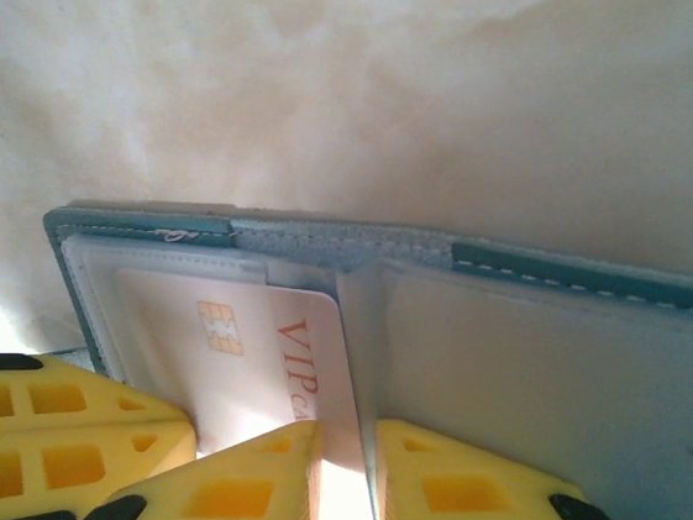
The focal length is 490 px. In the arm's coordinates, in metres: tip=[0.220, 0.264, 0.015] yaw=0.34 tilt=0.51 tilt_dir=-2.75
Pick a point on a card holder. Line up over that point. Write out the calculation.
Card holder: pixel (589, 371)
Where the gripper would land: (348, 443)
Gap right in the picture ~ 0.036 m
Gap up in the picture ~ 0.031 m
Picture right, in the arm's axes = (cos(yaw), sin(yaw)) = (cos(0.34), sin(0.34)) = (0.943, 0.333)
Picture up, in the arm's axes = (-sin(yaw), cos(yaw)) = (-0.333, 0.943)
Move = gap right * picture right + gap up * picture up = 0.036 * (0.943, 0.333) + 0.031 * (-0.333, 0.943) = (0.024, 0.041) m
Target = tip + move = (0.220, 0.264) + (0.024, 0.041) = (0.244, 0.305) m
Length of the move = sqrt(0.024**2 + 0.041**2) = 0.048 m
Lined up before the move (within 0.02 m)? 0.048 >= 0.02, so no
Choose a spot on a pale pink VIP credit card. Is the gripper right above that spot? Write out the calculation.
Pale pink VIP credit card: pixel (250, 356)
Where the gripper would land: (348, 443)
Gap right in the picture ~ -0.021 m
Gap up in the picture ~ 0.015 m
Picture right, in the arm's axes = (cos(yaw), sin(yaw)) = (cos(0.34), sin(0.34)) = (0.943, 0.333)
Picture up, in the arm's axes = (-sin(yaw), cos(yaw)) = (-0.333, 0.943)
Move = gap right * picture right + gap up * picture up = -0.021 * (0.943, 0.333) + 0.015 * (-0.333, 0.943) = (-0.025, 0.007) m
Target = tip + move = (0.220, 0.264) + (-0.025, 0.007) = (0.195, 0.271) m
Length of the move = sqrt((-0.025)**2 + 0.007**2) = 0.026 m
Lined up (within 0.02 m)? 0.026 >= 0.02, so no
